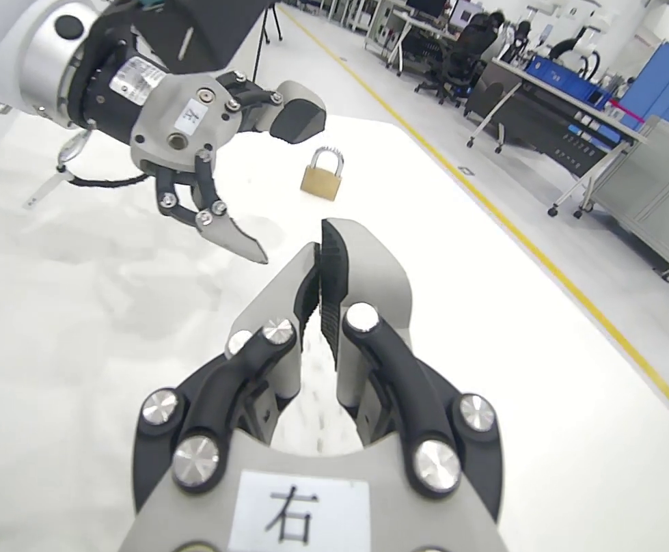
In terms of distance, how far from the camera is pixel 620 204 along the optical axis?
8.035 feet

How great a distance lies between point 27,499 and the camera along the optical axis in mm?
140

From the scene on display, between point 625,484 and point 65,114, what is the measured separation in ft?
1.530

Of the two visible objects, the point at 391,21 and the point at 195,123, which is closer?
the point at 195,123

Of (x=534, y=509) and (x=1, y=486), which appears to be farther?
(x=534, y=509)

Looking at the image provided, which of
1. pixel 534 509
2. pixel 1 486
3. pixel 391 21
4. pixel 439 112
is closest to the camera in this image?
pixel 1 486

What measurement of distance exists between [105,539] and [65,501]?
0.090 ft

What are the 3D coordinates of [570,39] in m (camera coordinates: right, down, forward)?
(2.203, -2.169, 2.801)

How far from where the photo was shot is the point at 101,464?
0.527ft

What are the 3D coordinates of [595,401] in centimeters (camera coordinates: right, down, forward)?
(22.6, 10.8, 29.9)

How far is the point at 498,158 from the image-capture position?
291.0 centimetres

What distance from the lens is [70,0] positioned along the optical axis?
14.4cm

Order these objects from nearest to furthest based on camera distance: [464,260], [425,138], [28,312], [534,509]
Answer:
[28,312] → [534,509] → [464,260] → [425,138]

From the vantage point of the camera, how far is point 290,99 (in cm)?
22.8

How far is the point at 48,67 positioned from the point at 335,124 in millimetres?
459

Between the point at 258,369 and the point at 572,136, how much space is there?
3037mm

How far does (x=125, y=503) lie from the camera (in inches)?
6.08

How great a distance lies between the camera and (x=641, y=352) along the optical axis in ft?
5.197

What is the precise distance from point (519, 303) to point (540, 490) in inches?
7.18

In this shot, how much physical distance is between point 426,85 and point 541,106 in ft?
6.109

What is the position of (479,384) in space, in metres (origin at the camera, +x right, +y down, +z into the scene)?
(0.114, 0.084, 0.272)

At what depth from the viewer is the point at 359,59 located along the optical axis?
13.823ft

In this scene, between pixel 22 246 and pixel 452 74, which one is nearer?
pixel 22 246
